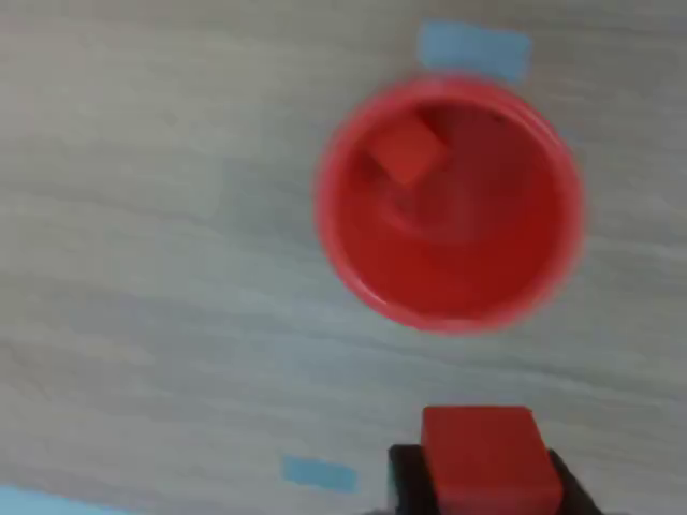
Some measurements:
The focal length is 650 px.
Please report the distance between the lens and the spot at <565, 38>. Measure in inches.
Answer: The depth is 10.7in.
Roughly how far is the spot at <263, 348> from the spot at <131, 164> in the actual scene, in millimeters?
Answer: roughly 121mm
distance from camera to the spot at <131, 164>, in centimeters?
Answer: It's about 33.0cm away.
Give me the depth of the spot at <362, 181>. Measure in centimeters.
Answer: Roughly 29.0cm from the viewpoint.
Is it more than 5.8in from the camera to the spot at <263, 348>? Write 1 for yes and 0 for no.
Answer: 1
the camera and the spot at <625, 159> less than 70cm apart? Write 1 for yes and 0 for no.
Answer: 1
